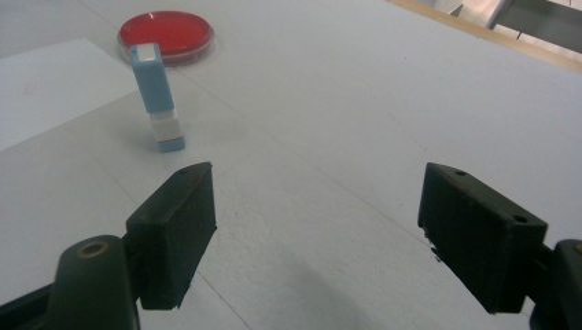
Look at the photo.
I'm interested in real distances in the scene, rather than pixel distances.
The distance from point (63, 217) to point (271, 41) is 9 inches.
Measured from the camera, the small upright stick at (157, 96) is 6 inches away.
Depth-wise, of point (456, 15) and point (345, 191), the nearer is point (345, 191).
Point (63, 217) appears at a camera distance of 6 inches.
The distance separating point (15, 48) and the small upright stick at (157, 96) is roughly 8 inches.
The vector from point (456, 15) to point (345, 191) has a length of 88 inches.
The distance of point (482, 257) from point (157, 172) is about 7 inches.
